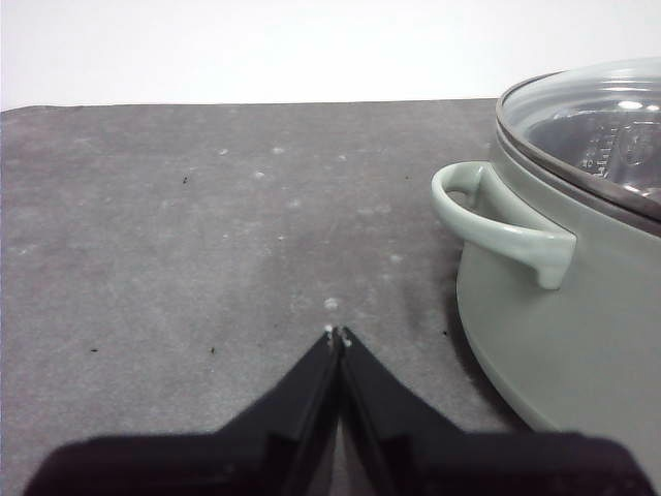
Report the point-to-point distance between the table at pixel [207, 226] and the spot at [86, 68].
~0.446 metres
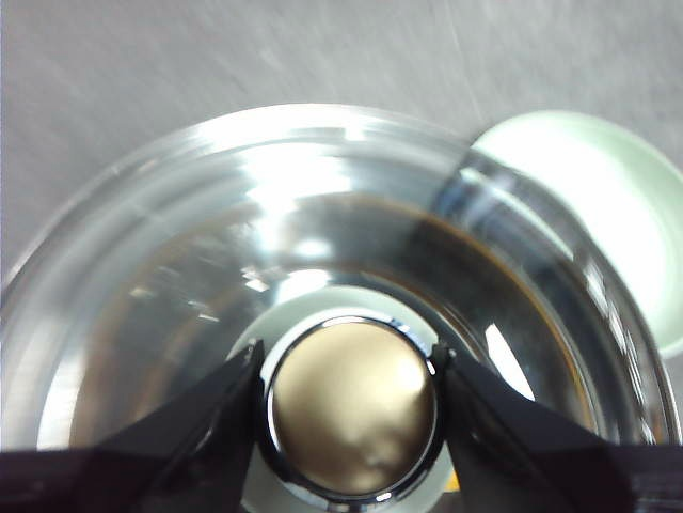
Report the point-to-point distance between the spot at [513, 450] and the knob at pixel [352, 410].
~0.036 metres
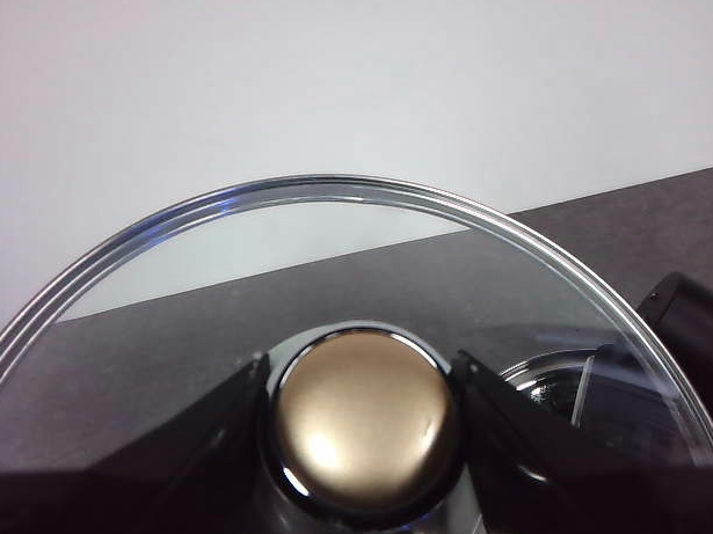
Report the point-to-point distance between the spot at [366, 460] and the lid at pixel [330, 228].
~0.764 metres
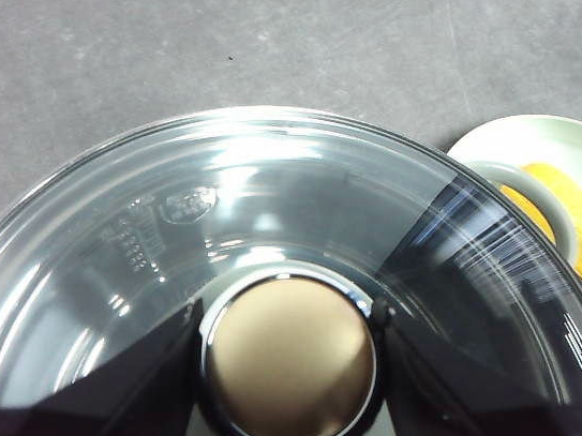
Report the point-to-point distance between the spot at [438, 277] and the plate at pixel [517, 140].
~0.225 metres
